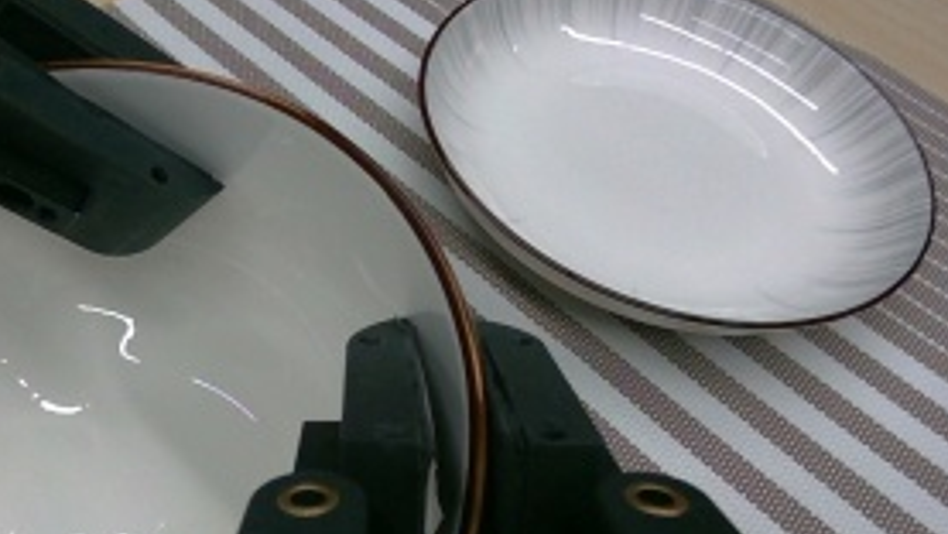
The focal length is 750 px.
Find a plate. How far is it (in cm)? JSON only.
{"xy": [679, 142], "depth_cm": 29.2}
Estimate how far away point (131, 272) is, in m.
0.143
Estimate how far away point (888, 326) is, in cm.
26.0
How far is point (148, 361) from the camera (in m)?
0.147
